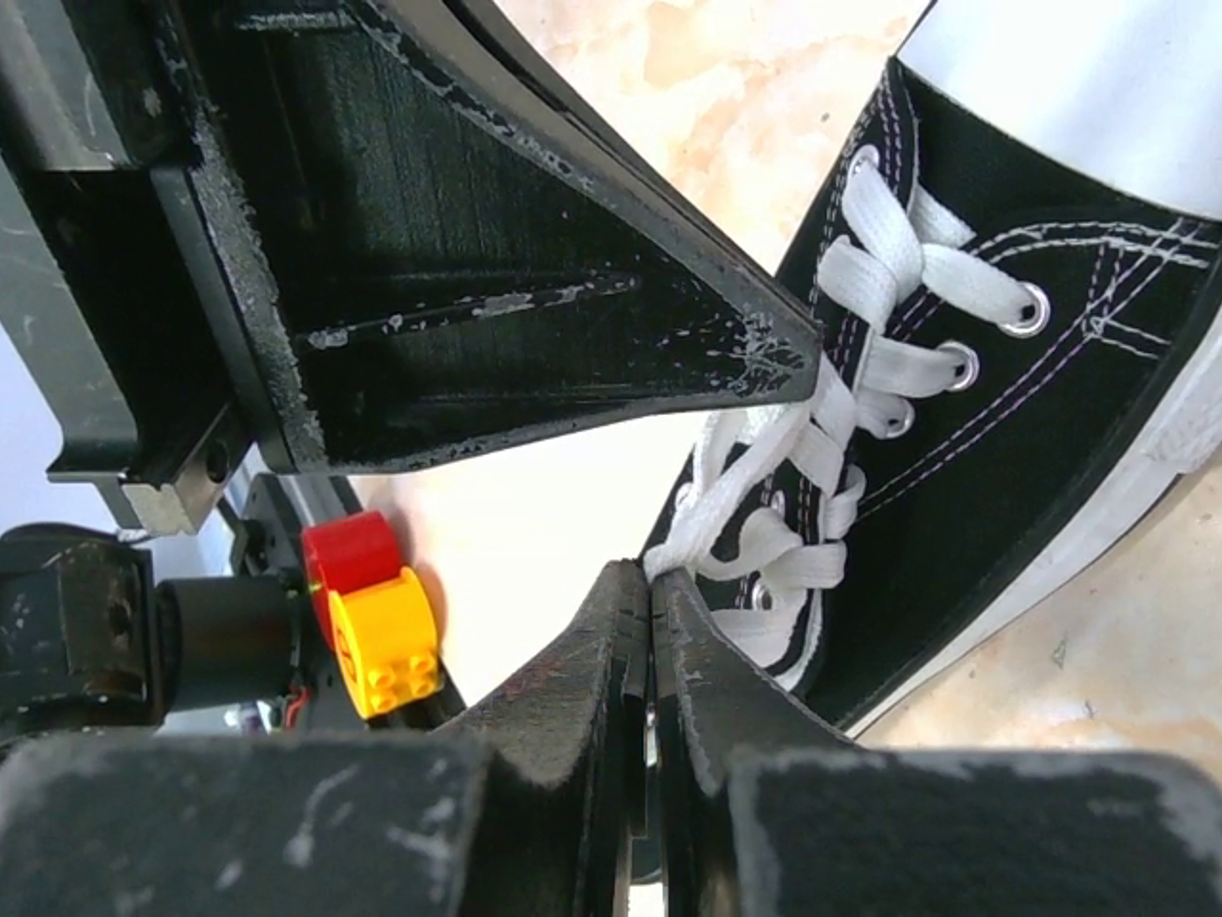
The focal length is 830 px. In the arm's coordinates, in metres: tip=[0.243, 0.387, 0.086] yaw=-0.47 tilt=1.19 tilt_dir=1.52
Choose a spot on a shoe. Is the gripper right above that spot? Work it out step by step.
Shoe: at (1054, 262)
Going straight down, the gripper lands at: (864, 578)
Error right in the image ≈ 0.063 m
Error up in the image ≈ 0.051 m
Image right, in the arm's axes = (cos(yaw), sin(yaw)) = (cos(-0.47), sin(-0.47)) = (0.892, -0.453)
Image up, in the arm's axes = (-sin(yaw), cos(yaw)) = (0.453, 0.892)
Move = error right · image right + error up · image up = 0.063 · (0.892, -0.453) + 0.051 · (0.453, 0.892) = (0.079, 0.017) m
Goal = tip + move = (0.243, 0.387) + (0.079, 0.017) = (0.322, 0.404) m
Length of the move = √(0.079² + 0.017²) = 0.081 m
Lined up (within 0.02 m)? 0.081 ≥ 0.02, so no
